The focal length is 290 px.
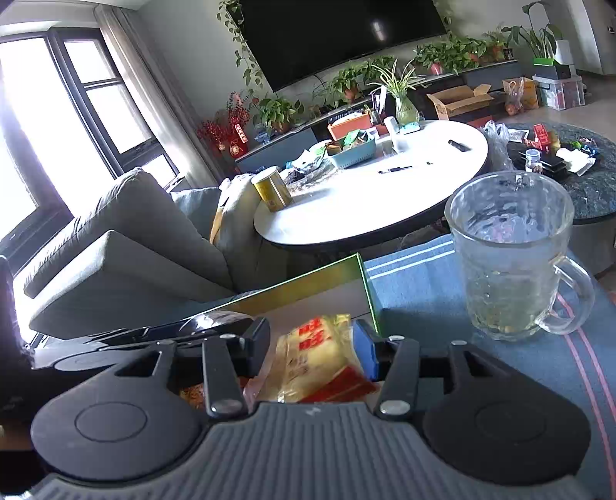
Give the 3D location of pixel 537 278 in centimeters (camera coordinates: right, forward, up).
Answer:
(12.4, 12.1, -1.2)

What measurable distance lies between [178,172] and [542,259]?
2333 mm

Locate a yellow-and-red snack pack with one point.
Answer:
(320, 358)

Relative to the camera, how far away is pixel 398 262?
290mm

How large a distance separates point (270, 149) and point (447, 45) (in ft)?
5.553

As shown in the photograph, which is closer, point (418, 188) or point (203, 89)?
point (418, 188)

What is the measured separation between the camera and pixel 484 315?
0.167m

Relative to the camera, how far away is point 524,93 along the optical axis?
146.2 centimetres

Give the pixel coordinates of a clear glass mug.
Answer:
(512,254)

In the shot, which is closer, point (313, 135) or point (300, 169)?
point (300, 169)

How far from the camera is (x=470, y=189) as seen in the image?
168 millimetres

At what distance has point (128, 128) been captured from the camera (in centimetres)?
164.2

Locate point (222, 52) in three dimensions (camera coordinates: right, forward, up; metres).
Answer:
(-0.701, 1.776, 1.619)

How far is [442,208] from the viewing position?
51.5cm

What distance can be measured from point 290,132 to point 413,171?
1.617m

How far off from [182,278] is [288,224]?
0.997 ft

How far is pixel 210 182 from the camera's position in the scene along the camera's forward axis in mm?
2056

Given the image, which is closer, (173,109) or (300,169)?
(300,169)

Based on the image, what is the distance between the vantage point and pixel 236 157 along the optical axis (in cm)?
215.8
